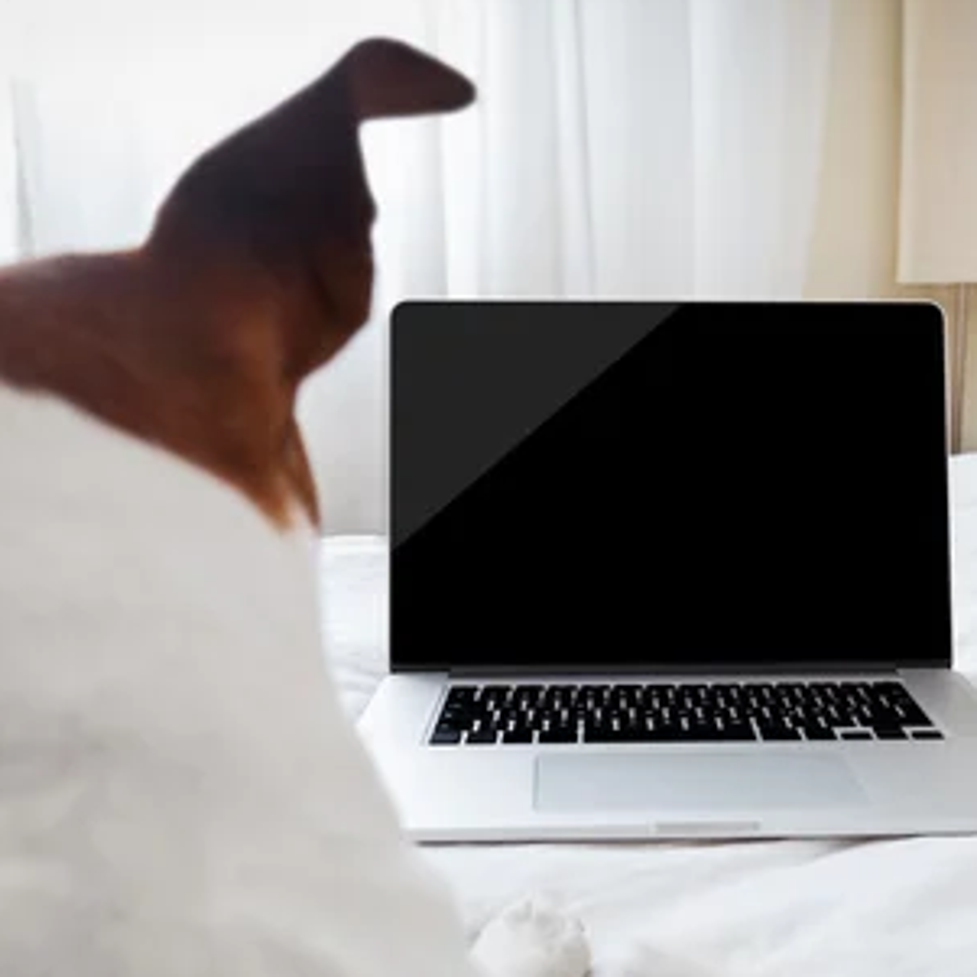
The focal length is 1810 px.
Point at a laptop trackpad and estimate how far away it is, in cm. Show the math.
Position in the image: (692, 780)
Endpoints: (537, 780), (858, 783)
Size in the image = √((858 − 537)² + (783 − 780)²) = 321 px
True size ≈ 15.1 cm
Depth = focal length × true size ÷ size in the image = 1810 × 15.1 ÷ 321 = 85.1 cm
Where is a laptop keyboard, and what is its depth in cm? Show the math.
Position in the image: (676, 712)
Endpoints: (436, 725), (916, 712)
Size in the image = √((916 − 436)² + (725 − 712)²) = 480 px
True size ≈ 25.0 cm
Depth = focal length × true size ÷ size in the image = 1810 × 25.0 ÷ 480 = 94.3 cm
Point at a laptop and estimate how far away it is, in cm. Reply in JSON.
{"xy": [680, 579], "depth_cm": 102.9}
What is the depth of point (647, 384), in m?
1.048
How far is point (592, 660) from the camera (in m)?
1.011
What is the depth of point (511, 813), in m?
0.820
